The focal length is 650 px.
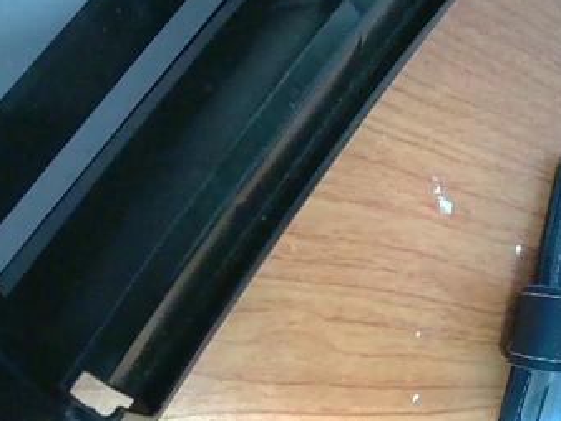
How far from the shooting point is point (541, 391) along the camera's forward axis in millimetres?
182

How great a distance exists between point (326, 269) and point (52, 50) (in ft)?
0.240

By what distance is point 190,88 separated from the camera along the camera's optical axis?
0.115 meters

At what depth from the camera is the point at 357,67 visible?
4.00 inches

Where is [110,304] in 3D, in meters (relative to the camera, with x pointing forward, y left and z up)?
(0.079, 0.021, -0.012)

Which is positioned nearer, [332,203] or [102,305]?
[102,305]

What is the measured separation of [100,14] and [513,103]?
0.373 ft

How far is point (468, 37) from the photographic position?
0.557 feet

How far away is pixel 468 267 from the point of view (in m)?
0.173

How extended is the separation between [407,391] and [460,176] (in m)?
0.057

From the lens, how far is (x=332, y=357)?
15.0cm

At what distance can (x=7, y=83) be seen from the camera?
0.357ft

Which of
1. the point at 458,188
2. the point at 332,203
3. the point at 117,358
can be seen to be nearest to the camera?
the point at 117,358

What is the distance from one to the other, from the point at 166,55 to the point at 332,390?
0.272 ft

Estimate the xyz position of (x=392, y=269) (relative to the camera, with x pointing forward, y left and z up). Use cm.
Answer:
(15.9, -2.7, -1.5)

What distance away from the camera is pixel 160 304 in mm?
79

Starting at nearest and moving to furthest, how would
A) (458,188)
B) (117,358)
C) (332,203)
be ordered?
(117,358), (332,203), (458,188)

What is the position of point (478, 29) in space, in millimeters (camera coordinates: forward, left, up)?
(171, -50, 46)

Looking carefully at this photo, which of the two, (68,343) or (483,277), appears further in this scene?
(483,277)

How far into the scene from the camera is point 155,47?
12.2cm

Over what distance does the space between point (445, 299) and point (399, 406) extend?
1.20 inches

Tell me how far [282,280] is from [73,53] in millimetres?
62

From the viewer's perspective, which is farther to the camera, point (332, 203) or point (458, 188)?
point (458, 188)
